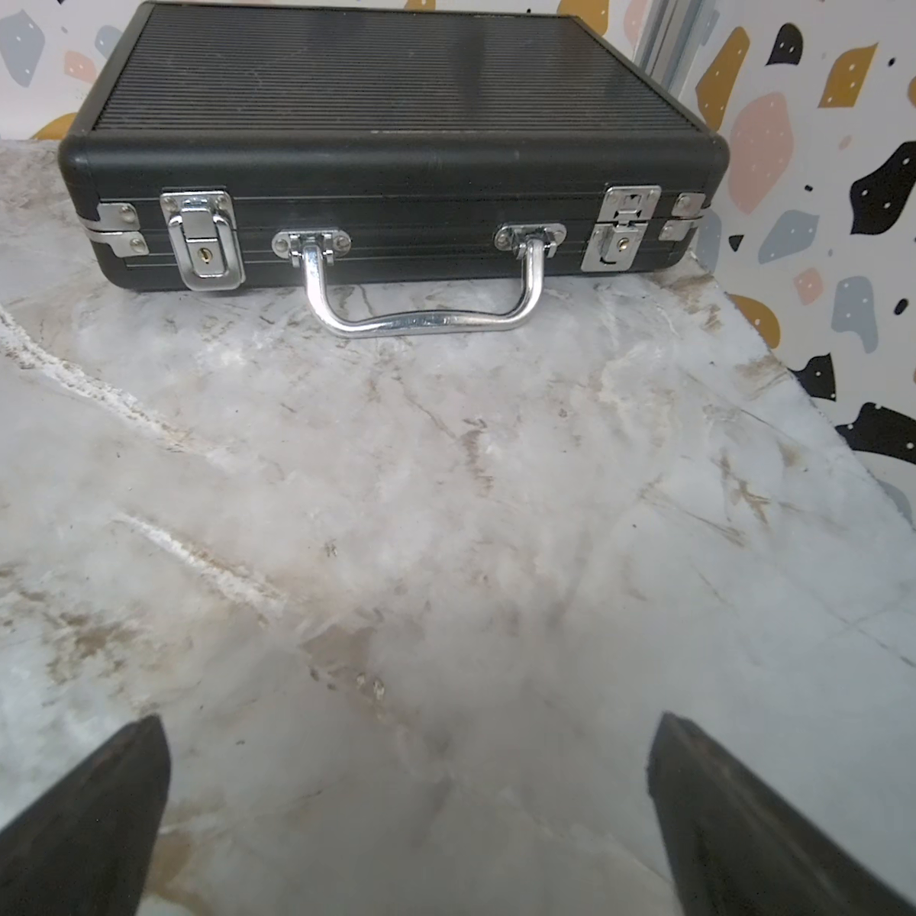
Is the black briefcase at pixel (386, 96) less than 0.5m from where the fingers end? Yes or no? Yes.
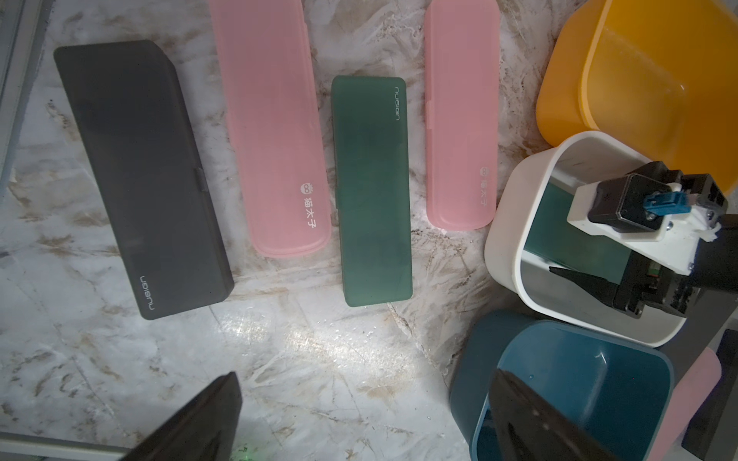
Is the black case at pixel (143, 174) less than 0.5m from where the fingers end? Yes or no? Yes.
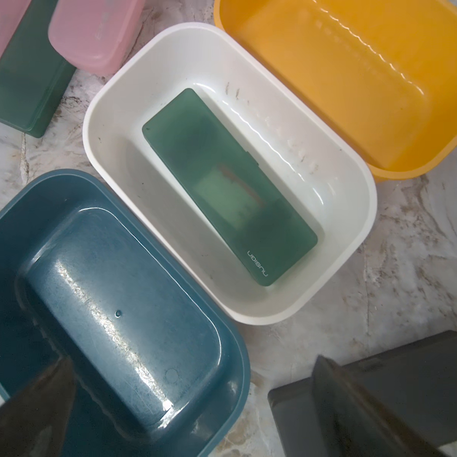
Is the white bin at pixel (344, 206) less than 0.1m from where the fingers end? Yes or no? No.
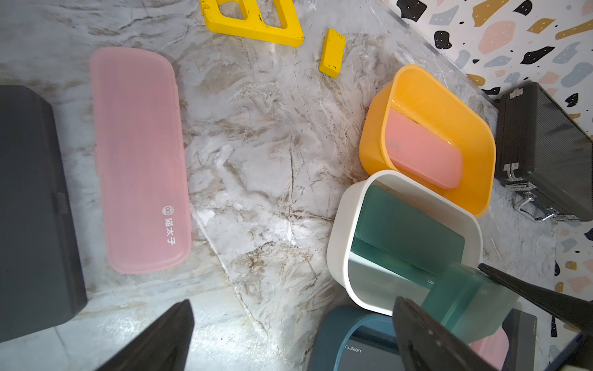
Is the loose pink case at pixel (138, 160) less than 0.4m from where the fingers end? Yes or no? Yes.
